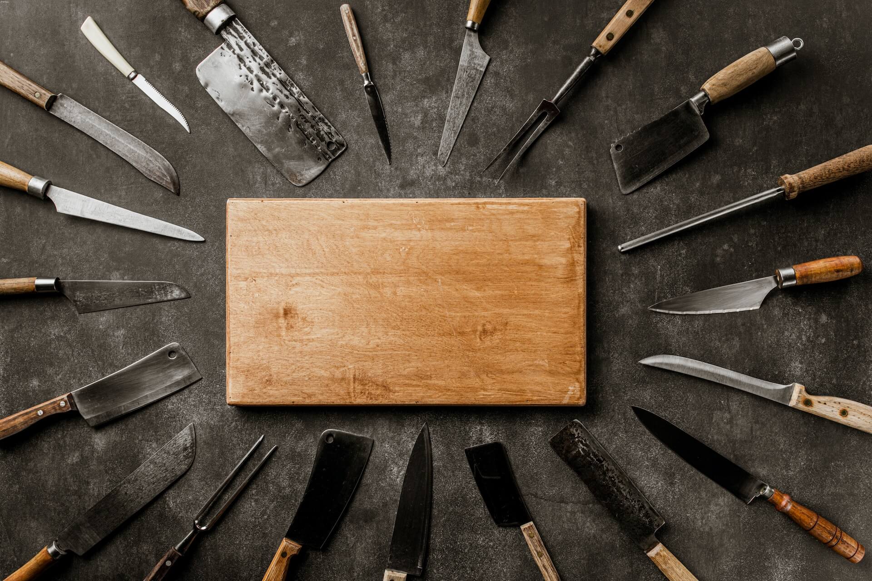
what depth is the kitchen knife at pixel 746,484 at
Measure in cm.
73.1 cm
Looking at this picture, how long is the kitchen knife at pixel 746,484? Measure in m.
0.310 m
